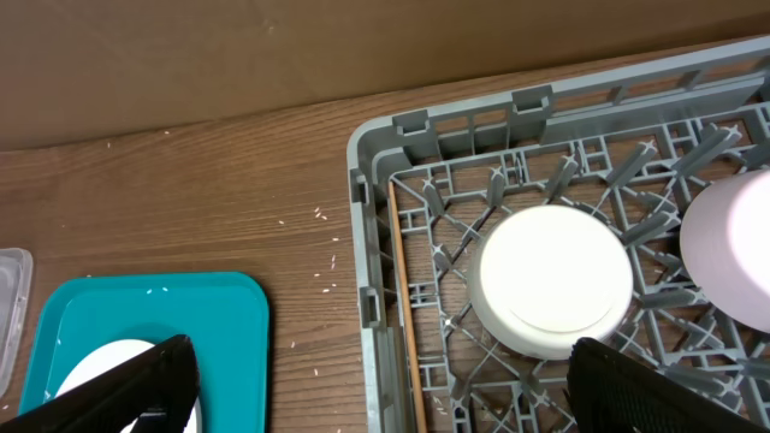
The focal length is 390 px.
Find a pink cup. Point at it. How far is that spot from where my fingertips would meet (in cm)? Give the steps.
Where the fingertips would meet: at (380, 358), depth ≈ 9.5 cm
Pink cup: at (734, 241), depth ≈ 24.6 cm
Forward = object depth - fingertip depth = 24.6 - 9.5 = 15.1 cm
Right of the fingertips ≈ 22.5 cm
Down from the fingertips ≈ -1.8 cm
Distance = √(forward² + right² + down²) = √(15.1² + 22.5² + (-1.8)²) = 27.2 cm
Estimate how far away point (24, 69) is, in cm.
39.3
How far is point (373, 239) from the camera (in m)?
0.320
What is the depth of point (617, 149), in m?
0.361
